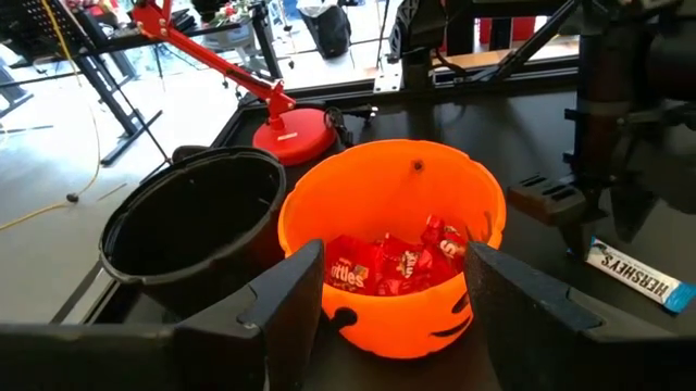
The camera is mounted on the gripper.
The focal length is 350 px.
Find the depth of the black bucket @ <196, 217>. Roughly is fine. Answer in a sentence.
In this image, the depth of the black bucket @ <196, 217> is roughly 0.41 m.
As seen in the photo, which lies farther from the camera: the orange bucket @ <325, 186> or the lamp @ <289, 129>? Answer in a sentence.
Checking the orange bucket @ <325, 186> against the lamp @ <289, 129>, the farther from the camera turns out to be the lamp.
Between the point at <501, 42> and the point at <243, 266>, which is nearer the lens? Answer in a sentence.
Measured from the camera, the closer of the point at <243, 266> and the point at <501, 42> is the point at <243, 266>.
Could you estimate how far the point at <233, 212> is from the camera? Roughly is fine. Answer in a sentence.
The distance from the camera to the point at <233, 212> is 0.43 m.
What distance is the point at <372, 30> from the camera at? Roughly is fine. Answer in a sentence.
The distance from the camera to the point at <372, 30> is 3.21 m.
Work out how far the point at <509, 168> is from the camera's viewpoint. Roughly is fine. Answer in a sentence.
The point at <509, 168> lies at roughly 0.48 m from the camera.
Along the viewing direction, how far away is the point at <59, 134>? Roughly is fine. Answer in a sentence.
The point at <59, 134> lies at roughly 3.07 m from the camera.
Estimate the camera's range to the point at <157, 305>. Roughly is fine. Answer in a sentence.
The point at <157, 305> lies at roughly 0.41 m from the camera.
